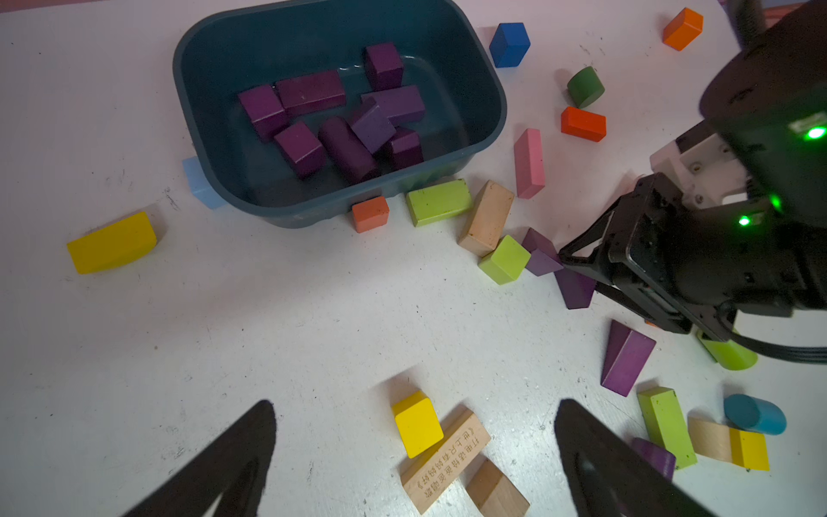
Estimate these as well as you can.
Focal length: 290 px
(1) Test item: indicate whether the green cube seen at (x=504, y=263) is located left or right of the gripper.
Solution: Looks like right.
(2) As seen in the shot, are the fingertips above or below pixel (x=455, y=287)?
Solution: In the shot, the fingertips are below pixel (x=455, y=287).
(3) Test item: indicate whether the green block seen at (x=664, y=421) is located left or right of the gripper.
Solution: Looks like right.
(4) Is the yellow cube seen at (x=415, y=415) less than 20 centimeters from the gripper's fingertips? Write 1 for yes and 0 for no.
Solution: 1
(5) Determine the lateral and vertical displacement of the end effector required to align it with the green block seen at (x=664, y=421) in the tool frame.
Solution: It's 0.228 meters to the right and 0.158 meters down.
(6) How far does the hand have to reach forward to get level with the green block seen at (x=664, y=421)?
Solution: Something like 0.108 meters.
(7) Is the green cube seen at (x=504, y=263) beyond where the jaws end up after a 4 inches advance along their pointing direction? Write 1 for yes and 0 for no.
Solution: 1
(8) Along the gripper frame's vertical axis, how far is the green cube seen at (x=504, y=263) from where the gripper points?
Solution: The TCP, moving up or down in the end effector's frame to center on the green cube seen at (x=504, y=263), needs to go 0.033 meters down.
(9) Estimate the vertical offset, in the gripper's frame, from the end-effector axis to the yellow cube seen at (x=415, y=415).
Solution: For the arm to point straight at the yellow cube seen at (x=415, y=415), its up/down shift in the tool frame is 0.107 meters down.
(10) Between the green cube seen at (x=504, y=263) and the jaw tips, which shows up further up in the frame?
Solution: The green cube seen at (x=504, y=263) is further up in the frame.
